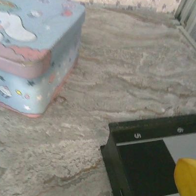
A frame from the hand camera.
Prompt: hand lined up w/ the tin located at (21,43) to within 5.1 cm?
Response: No

